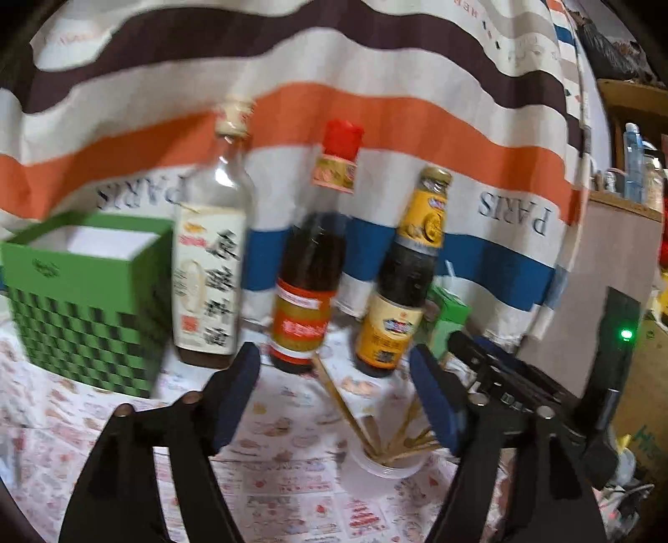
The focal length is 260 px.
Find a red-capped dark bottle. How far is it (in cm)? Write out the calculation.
Location: (314, 255)
Edges: (288, 239), (345, 253)
Apparent size = √((345 - 288)² + (253 - 239)²) = 59 px
Real size ≈ 5.5 cm
Depth = focal length · real size / apparent size = 260 · 5.5 / 59 = 24.2 cm
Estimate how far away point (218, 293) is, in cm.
20.7
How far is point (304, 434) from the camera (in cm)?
27.0
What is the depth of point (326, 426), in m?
0.276
